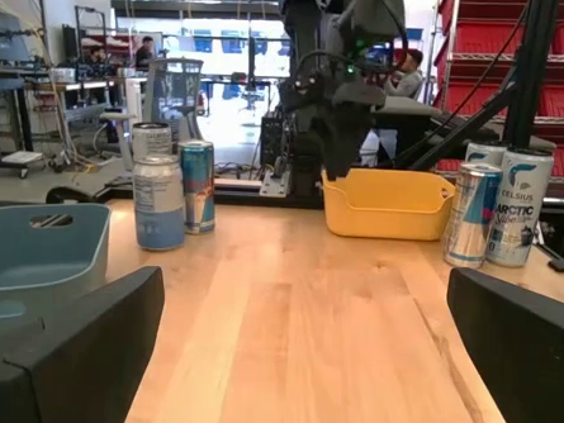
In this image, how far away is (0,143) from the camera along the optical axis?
3.673 meters

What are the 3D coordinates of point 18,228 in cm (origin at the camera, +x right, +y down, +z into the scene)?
(-29.9, 1.9, 45.9)

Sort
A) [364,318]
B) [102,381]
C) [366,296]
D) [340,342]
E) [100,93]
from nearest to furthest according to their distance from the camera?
[102,381], [340,342], [364,318], [366,296], [100,93]

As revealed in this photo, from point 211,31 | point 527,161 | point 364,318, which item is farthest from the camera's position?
point 211,31

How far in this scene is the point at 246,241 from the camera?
0.596 m

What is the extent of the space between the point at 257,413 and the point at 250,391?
0.073 ft

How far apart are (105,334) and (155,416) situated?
0.827ft

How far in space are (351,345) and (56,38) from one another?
4.551m

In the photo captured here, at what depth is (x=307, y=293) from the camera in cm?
46.4

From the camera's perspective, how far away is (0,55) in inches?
133.42

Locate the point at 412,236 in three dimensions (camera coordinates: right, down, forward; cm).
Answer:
(19.7, 3.7, 62.1)

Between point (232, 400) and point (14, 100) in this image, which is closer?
point (232, 400)

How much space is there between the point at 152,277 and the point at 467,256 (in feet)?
1.793

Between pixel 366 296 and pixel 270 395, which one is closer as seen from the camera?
pixel 270 395

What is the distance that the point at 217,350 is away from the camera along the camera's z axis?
0.362 metres

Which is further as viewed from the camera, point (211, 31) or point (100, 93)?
point (100, 93)

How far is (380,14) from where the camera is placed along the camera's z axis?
1.467ft

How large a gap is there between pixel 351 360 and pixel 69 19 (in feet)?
15.307

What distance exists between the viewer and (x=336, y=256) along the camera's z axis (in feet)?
1.831

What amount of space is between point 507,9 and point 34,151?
12.639 feet

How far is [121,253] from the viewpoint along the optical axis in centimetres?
53.8

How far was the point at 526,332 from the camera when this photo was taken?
0.084m

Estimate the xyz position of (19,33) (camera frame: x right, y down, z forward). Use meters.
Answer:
(-2.290, -1.554, 3.525)
